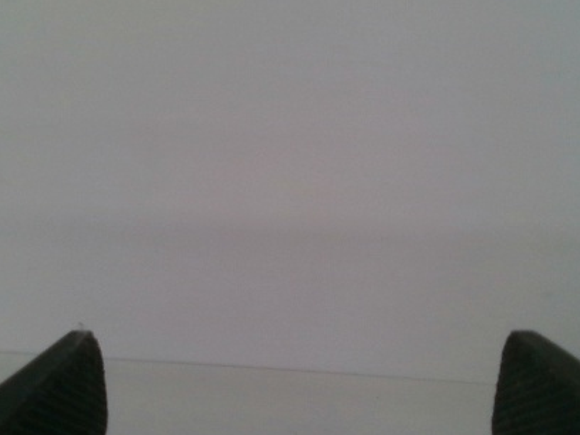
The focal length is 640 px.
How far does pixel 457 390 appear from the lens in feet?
2.235

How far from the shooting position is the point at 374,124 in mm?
581

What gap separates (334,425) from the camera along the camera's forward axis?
626mm

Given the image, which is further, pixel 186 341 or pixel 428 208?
pixel 186 341

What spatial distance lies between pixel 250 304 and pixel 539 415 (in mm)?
568

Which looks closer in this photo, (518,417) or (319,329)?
(518,417)

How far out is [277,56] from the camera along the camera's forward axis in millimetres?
559

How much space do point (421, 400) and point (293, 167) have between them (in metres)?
0.276

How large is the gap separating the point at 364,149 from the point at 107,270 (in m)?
0.285

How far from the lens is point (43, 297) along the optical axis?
67.0 cm

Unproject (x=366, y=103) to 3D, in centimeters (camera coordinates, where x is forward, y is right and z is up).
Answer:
(57.4, 6.8, 10.2)

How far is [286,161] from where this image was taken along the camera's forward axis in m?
0.597

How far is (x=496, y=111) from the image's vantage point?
1.881 ft

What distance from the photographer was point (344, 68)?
563mm

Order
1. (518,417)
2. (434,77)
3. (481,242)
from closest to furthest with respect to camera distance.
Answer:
(518,417)
(434,77)
(481,242)

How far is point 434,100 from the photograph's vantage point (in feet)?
1.875

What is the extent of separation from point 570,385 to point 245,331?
0.595 meters

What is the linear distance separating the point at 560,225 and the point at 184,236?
1.172 feet

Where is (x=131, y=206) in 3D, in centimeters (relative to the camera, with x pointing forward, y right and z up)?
(61.7, -15.3, 1.0)

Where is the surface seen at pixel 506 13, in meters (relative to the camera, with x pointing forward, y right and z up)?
(0.543, 0.180, 0.170)

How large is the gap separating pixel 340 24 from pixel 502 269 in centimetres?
28.3

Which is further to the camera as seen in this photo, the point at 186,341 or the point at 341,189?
the point at 186,341

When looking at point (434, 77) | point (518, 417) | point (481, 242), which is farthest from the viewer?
point (481, 242)
